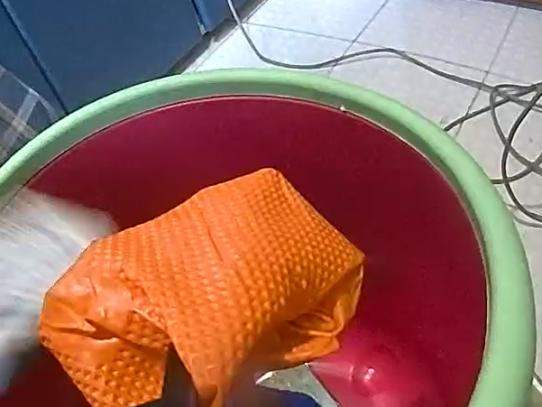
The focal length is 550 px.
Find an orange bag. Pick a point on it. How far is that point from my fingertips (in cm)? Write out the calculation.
Where the fingertips would meet: at (211, 370), depth: about 12.9 cm
Orange bag: at (240, 278), depth: about 12.3 cm
Ahead = object depth - fingertip depth = 12.3 - 12.9 = -0.6 cm
Right of the fingertips: about 0.6 cm
Down from the fingertips: about -2.3 cm
Distance = sqrt(ahead^2 + right^2 + down^2) = sqrt((-0.6)^2 + 0.6^2 + (-2.3)^2) = 2.5 cm
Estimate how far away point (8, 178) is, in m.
0.259
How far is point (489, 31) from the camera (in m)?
1.000
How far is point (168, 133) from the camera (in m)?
0.275
